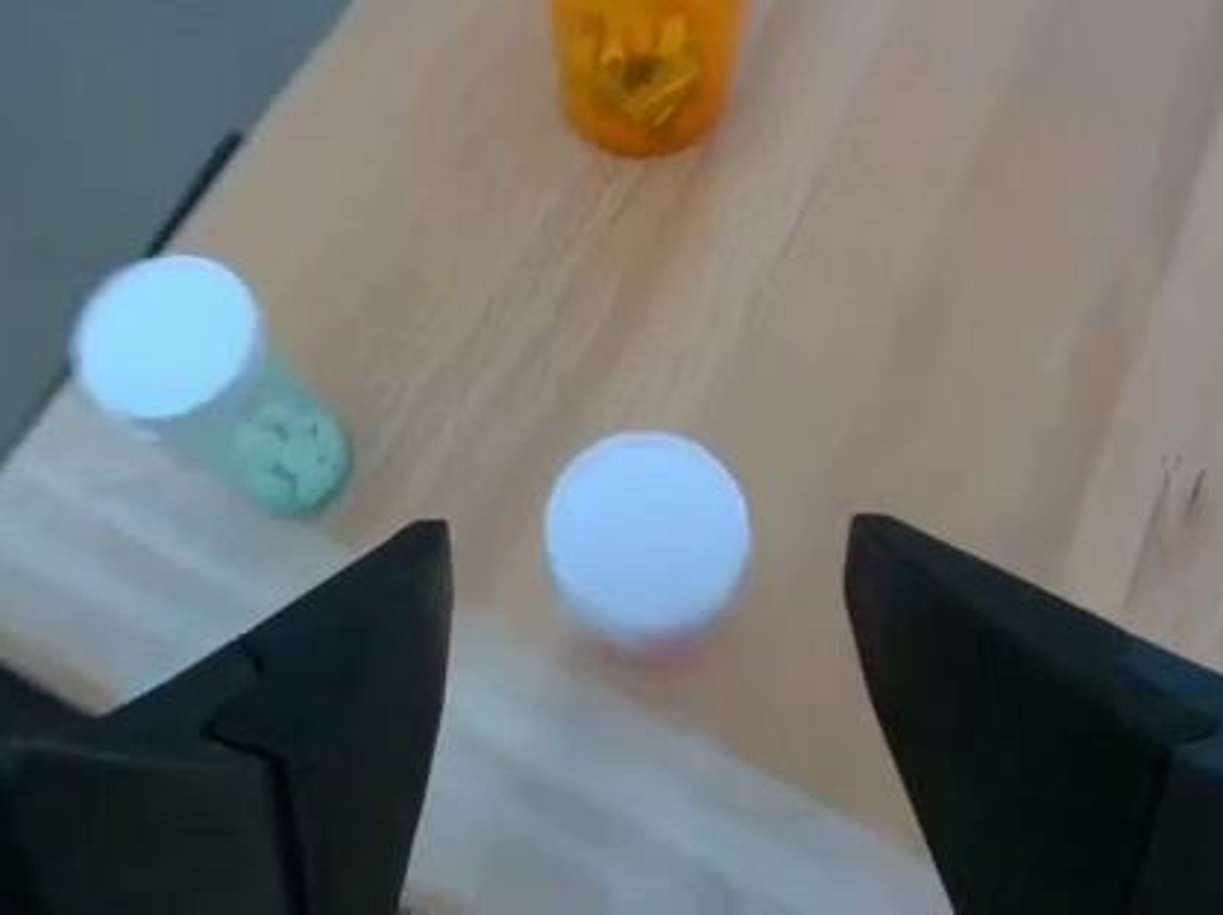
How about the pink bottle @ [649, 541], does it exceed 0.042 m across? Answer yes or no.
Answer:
No.
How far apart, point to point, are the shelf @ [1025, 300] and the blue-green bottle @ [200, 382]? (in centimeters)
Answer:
~15.8 cm.
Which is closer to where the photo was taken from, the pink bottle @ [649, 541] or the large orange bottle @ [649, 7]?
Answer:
The pink bottle.
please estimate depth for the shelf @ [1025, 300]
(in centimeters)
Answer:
~19.3 cm.
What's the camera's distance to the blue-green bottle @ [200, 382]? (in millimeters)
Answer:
~137 mm.
